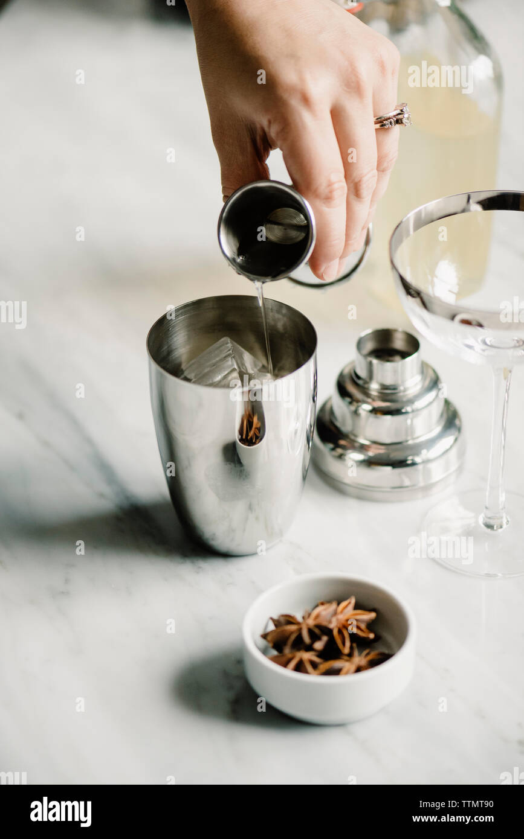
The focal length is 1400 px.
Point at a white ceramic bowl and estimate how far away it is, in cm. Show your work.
Location: (329, 689)
Edge pixels: (243, 652), (413, 652)
Apparent span = 413 − 243 = 170 px
Physical span ≈ 8.0 cm
Distance = focal length × physical span ÷ apparent span = 1400 × 8.0 ÷ 170 = 65.9 cm
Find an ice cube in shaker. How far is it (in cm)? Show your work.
Location: (222, 365)
Edge pixels: (182, 370), (260, 361)
Apparent span = √((260 − 182)² + (370 − 361)²) = 79 px
Physical span ≈ 4.2 cm
Distance = focal length × physical span ÷ apparent span = 1400 × 4.2 ÷ 79 = 74.4 cm
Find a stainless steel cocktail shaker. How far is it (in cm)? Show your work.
Location: (213, 421)
Edge pixels: (230, 295), (237, 552)
Apparent span = √((237 − 230)² + (552 − 295)²) = 257 px
Physical span ≈ 13.5 cm
Distance = focal length × physical span ÷ apparent span = 1400 × 13.5 ÷ 257 = 73.5 cm
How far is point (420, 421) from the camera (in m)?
0.796
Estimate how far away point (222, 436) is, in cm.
71.5
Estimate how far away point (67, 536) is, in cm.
78.0
